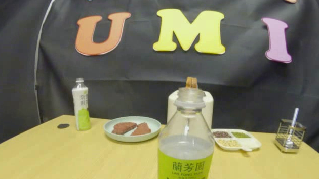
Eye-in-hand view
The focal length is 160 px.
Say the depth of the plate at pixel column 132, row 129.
Approx. 21.5 inches.
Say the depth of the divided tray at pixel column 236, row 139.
Approx. 17.4 inches.
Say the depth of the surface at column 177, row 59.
Approx. 28.0 inches.
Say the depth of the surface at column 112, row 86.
Approx. 29.0 inches.
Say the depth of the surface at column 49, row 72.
Approx. 30.0 inches.
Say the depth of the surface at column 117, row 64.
Approx. 29.1 inches.
